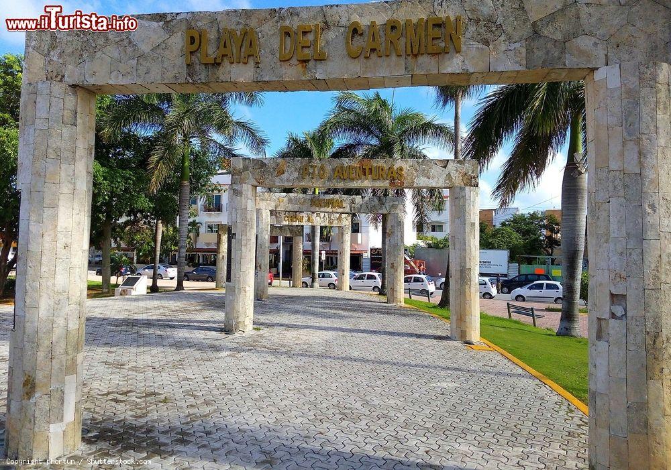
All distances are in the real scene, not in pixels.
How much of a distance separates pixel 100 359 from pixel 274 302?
10267mm

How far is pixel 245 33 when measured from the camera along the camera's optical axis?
15.2 feet

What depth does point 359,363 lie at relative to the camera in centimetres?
865

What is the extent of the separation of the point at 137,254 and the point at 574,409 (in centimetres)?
4724

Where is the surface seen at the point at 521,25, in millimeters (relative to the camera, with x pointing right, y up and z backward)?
(1725, 1946, -4219)

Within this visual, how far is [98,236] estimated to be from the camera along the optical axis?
22.6m

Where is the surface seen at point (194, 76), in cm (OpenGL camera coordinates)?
(-145, 164, -470)

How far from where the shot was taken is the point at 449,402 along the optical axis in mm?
6414

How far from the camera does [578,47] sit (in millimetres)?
4082

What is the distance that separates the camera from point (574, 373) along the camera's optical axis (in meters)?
8.20

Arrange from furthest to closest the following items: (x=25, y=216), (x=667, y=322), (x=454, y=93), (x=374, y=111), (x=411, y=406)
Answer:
(x=374, y=111) > (x=454, y=93) > (x=411, y=406) > (x=25, y=216) > (x=667, y=322)

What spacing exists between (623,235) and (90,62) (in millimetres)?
5323

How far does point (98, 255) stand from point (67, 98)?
5782 cm

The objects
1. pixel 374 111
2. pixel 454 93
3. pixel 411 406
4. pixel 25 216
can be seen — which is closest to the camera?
pixel 25 216

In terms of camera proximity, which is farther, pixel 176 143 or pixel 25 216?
pixel 176 143

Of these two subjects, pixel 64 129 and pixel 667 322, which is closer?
pixel 667 322

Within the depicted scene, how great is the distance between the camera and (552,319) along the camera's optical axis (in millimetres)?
17859

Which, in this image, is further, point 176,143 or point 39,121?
point 176,143

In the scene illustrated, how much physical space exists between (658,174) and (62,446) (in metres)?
5.97

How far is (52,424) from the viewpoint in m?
4.36

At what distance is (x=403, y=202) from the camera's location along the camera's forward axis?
65.9ft

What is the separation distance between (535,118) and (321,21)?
327 inches

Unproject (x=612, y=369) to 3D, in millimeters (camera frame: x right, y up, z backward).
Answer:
(2304, -1122, -3789)
